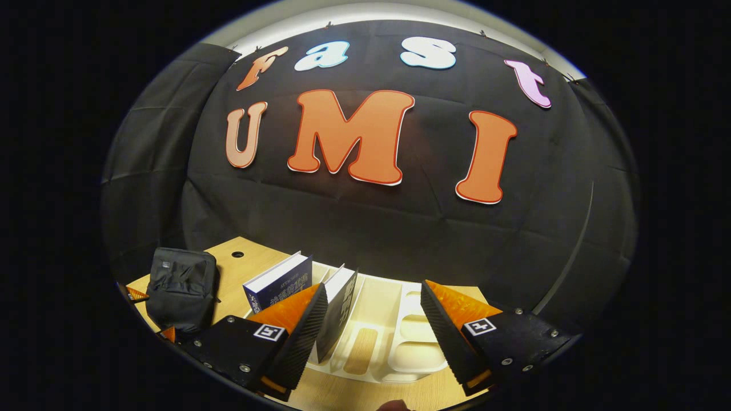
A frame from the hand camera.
Of the blue book at (280, 282) and the surface at (260, 121), nearest the camera position is the blue book at (280, 282).
Along the camera's viewing axis, the surface at (408, 306) is 11.6 inches out.
Taking depth into account, the blue book at (280, 282) and the surface at (408, 306) are 9.1 inches apart.
The distance from the camera to the rack at (400, 342) is 8.4 inches.
